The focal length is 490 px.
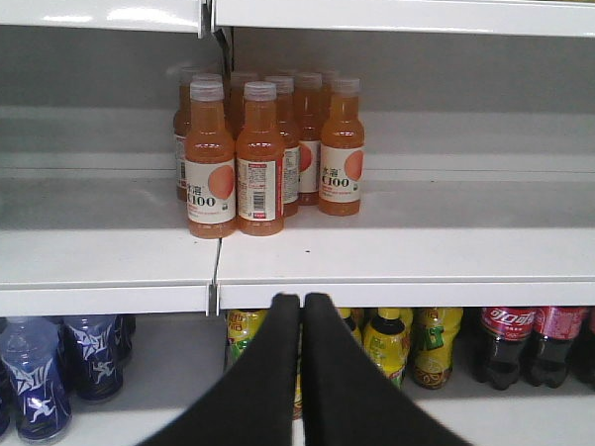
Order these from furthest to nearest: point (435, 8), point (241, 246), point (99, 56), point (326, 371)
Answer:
point (99, 56) → point (241, 246) → point (435, 8) → point (326, 371)

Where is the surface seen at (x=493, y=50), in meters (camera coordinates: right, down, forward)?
(0.320, -0.282, 0.795)

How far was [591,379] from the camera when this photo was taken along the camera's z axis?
82.4 centimetres

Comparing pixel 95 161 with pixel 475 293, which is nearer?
pixel 475 293

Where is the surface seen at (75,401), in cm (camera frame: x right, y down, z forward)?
(-33.9, 27.4, 76.8)

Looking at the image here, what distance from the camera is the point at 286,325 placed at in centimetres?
9.9

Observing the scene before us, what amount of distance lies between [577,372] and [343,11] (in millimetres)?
749

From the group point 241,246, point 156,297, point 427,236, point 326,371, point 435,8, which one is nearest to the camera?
point 326,371

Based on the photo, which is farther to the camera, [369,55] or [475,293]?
[369,55]

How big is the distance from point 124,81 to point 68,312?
402 millimetres

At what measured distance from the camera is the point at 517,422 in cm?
76.1

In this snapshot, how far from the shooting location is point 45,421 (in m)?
0.682

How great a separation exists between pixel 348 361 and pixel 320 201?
25.66 inches

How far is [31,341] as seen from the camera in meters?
0.641

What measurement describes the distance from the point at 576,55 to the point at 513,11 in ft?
1.518

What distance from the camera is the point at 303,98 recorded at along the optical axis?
0.692 metres

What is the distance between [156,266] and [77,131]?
0.360 metres

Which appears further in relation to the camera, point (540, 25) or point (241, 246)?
point (241, 246)

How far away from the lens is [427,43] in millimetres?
783

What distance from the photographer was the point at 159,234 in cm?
64.8

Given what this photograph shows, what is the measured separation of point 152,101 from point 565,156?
2.385 feet

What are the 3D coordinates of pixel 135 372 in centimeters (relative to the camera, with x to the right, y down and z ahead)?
(-27.0, 24.9, 83.4)

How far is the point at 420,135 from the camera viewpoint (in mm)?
850
